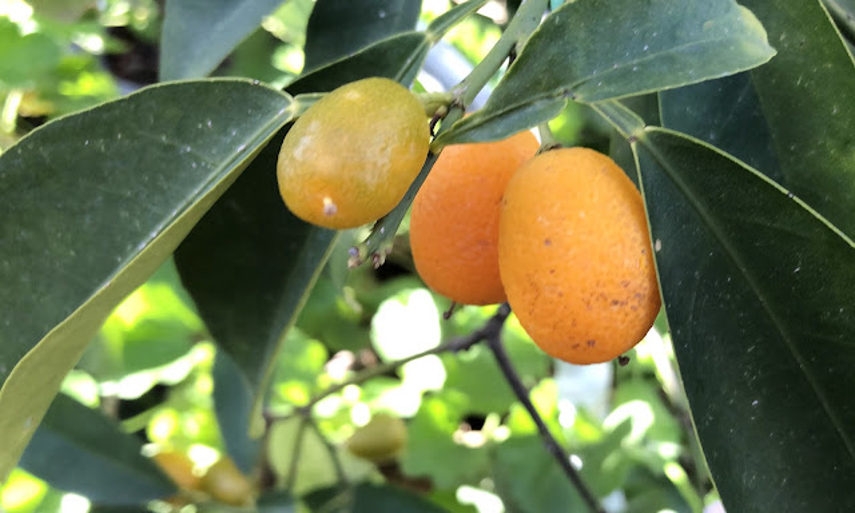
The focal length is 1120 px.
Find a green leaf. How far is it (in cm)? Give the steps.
Pixel: (267, 242)
Opposite edges: (247, 422), (384, 42)
Span in pixels = √((384 − 247)² + (422 − 42)²) = 404 px
True span ≈ 7.1 cm
Distance from the camera = focal length × true span / span in pixels = 1120 × 7.1 / 404 = 19.7 cm
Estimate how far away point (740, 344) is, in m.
0.167
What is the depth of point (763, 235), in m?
0.163
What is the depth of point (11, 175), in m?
0.164
